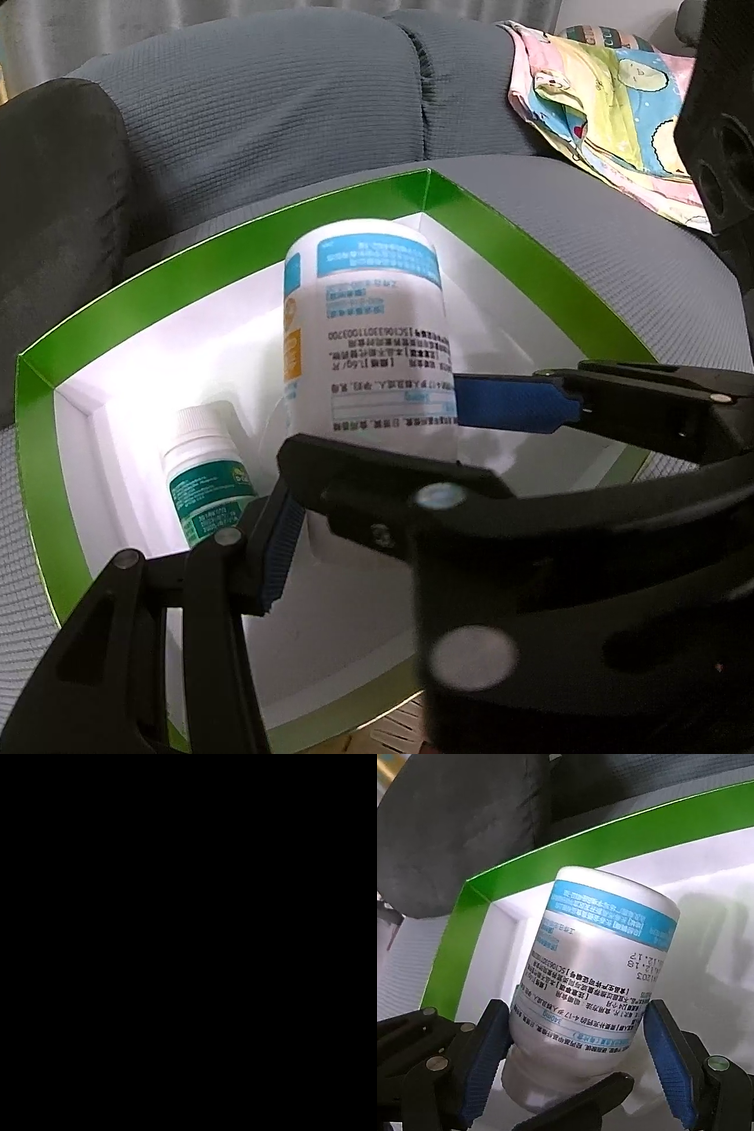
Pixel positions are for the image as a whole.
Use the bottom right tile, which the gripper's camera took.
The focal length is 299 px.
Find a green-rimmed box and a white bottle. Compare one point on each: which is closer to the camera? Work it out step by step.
Green-rimmed box: pixel (627, 830), depth ≈ 17.7 cm
White bottle: pixel (602, 975), depth ≈ 9.3 cm
Comparison: 9.3 < 17.7
Closer to the camera: white bottle
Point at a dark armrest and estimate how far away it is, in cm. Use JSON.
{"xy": [462, 800], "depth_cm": 26.2}
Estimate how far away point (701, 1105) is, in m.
0.06
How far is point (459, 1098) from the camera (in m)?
0.06
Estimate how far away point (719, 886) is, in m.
0.18
